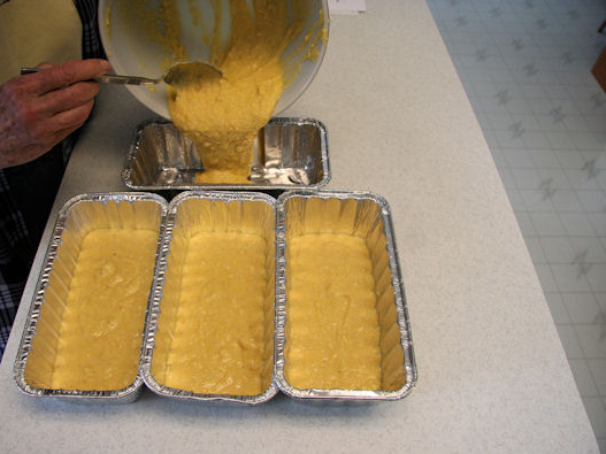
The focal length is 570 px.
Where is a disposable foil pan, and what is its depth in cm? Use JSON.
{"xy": [64, 264], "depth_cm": 50.6}
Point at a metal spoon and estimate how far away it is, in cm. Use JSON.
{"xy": [166, 77], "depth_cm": 51.3}
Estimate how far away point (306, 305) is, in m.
0.498
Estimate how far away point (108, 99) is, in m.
0.636
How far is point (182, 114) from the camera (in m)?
0.524
